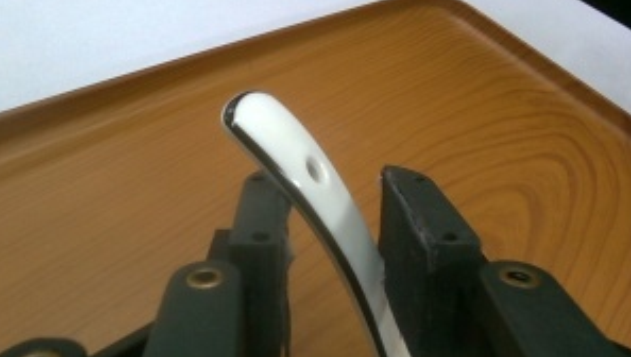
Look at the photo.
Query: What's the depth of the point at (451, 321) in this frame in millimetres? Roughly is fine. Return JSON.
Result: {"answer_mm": 76}
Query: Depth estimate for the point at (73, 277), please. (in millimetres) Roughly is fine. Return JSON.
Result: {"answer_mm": 133}
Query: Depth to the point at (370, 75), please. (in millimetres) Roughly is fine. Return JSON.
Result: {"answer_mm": 257}
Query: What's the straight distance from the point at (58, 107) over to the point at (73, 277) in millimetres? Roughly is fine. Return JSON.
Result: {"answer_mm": 66}
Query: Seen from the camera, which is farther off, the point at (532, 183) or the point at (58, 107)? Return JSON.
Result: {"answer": "point at (532, 183)"}
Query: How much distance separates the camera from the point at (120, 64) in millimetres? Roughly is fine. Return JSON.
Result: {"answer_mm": 202}
